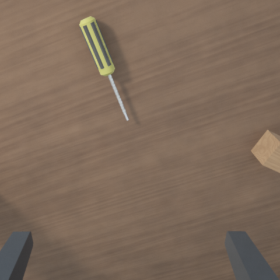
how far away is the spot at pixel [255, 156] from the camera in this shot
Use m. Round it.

~0.42 m

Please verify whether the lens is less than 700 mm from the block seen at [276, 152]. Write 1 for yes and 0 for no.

1

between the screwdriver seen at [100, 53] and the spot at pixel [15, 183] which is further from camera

the spot at pixel [15, 183]

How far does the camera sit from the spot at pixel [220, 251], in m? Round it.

~0.51 m

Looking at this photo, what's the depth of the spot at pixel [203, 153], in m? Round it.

~0.41 m

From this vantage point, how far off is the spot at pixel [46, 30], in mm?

~319 mm

